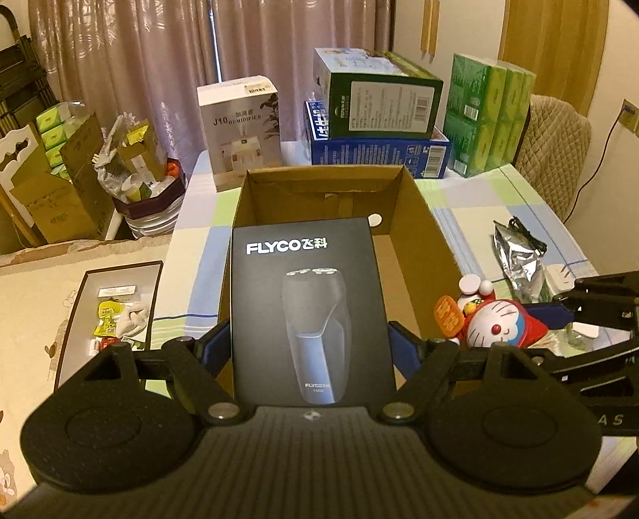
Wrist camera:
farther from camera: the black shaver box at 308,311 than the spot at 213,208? No.
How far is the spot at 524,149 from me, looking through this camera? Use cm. Its depth is about 66.7 cm.
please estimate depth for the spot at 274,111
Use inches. It's about 18.5 in away.
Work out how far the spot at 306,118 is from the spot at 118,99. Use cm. Approximately 125.5 cm.
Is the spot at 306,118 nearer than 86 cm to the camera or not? Yes.
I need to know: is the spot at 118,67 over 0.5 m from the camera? Yes.
